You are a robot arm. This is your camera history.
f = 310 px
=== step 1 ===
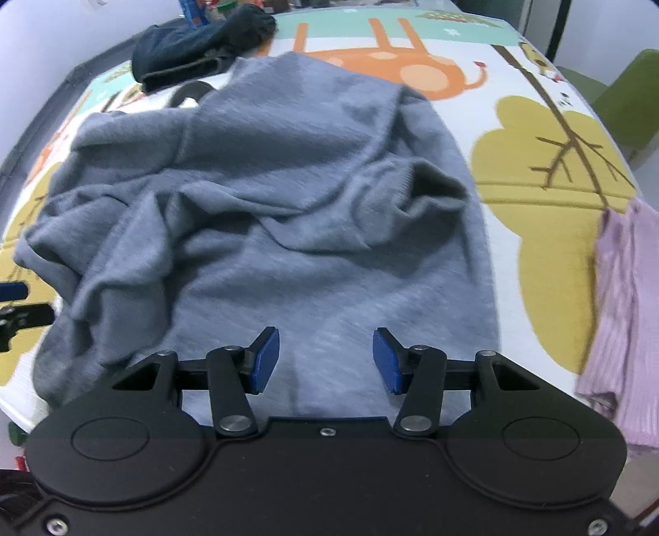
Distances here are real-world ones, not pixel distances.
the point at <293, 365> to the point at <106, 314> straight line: 147 mm
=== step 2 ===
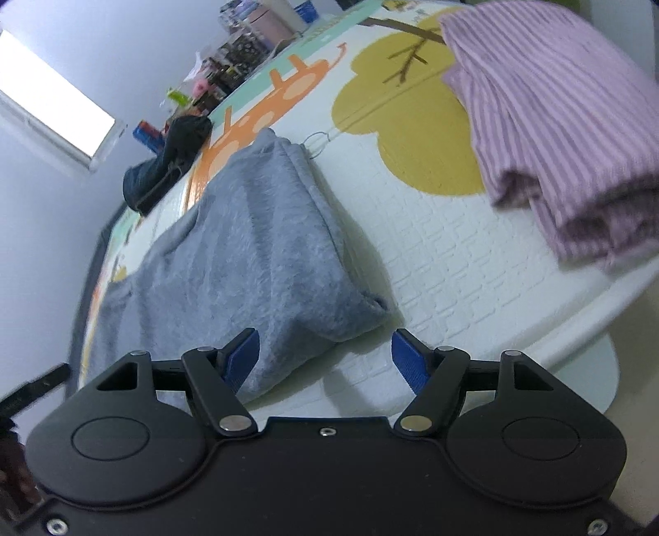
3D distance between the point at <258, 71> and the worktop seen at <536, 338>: 896 mm
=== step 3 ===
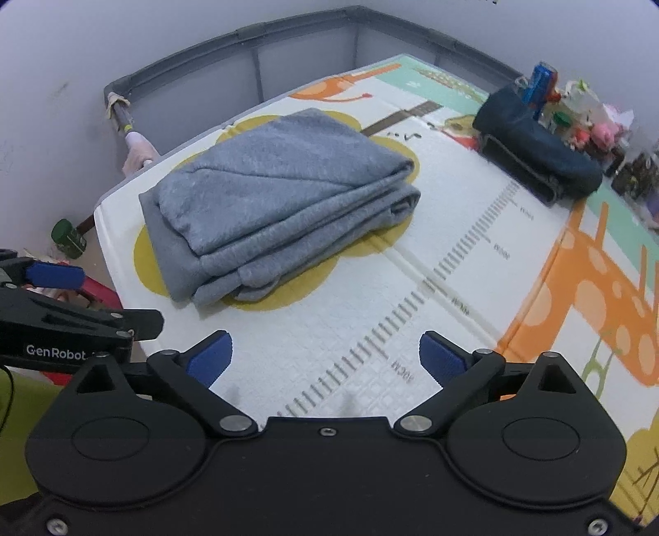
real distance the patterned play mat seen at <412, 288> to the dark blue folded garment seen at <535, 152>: 362 mm
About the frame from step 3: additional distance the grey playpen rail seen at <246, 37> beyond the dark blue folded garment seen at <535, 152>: 784 mm
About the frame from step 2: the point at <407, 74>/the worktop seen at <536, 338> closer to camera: the worktop seen at <536, 338>
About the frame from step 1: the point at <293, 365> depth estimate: 221 mm
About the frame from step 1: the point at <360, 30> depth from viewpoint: 478 mm
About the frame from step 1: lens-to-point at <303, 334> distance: 231 mm
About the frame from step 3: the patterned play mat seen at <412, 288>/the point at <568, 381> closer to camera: the point at <568, 381>
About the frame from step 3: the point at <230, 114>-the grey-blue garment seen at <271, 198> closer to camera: the grey-blue garment seen at <271, 198>
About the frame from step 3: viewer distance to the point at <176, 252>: 316 mm
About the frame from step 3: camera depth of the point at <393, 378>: 301 mm
